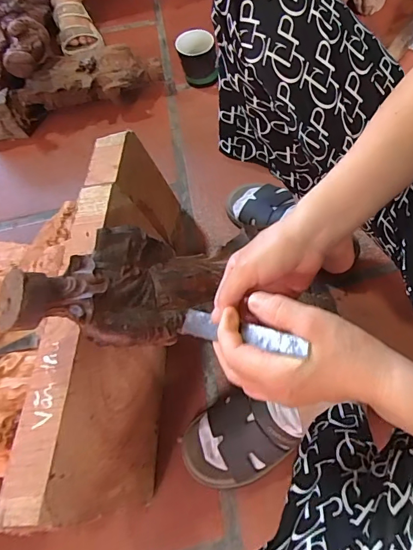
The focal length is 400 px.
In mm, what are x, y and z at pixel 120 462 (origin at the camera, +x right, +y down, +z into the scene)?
(-80, 183, 521)

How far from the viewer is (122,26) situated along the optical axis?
0.957m

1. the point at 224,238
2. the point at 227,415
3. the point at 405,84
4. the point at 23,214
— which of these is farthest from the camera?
the point at 23,214

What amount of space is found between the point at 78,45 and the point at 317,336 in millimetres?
913

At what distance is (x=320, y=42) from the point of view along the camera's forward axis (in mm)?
340

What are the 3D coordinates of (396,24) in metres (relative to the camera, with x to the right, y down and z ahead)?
(0.464, -0.615, 0.805)

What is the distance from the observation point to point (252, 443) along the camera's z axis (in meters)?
0.537

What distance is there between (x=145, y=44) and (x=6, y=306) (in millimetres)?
817

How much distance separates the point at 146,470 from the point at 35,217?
0.464 metres

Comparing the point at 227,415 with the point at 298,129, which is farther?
the point at 227,415

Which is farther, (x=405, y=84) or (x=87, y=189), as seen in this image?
(x=87, y=189)

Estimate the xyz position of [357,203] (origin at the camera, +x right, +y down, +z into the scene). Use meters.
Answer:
(0.135, -0.064, 0.336)

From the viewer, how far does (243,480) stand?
56.6 centimetres

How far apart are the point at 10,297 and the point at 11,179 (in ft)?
1.747

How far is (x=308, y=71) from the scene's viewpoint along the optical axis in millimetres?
351

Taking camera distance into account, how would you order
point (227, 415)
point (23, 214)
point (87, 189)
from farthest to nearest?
point (23, 214), point (227, 415), point (87, 189)

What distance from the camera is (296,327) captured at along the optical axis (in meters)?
0.312

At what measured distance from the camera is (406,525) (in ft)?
0.998

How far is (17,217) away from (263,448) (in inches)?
22.53

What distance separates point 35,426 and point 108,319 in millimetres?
104

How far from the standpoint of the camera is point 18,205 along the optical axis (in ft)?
2.636

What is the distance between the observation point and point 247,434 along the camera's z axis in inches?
21.09
